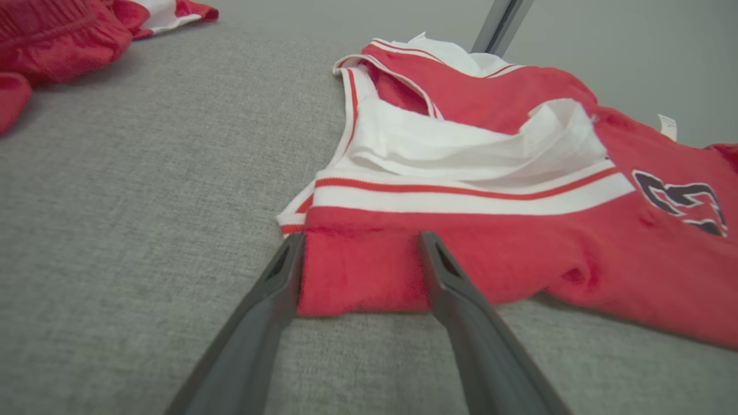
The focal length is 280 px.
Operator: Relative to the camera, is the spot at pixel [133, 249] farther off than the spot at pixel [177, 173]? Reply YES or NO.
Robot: NO
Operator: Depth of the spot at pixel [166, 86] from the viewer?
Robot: Roughly 14.8cm.
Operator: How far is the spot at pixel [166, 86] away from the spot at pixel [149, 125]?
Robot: Approximately 3.7cm.
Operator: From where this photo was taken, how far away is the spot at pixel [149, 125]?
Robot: It's 12.6cm away.
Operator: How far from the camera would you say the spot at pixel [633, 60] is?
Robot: Depth: 54.7cm.
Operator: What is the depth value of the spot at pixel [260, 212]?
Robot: Close to 11.0cm.
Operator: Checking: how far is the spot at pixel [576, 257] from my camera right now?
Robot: About 11.1cm.
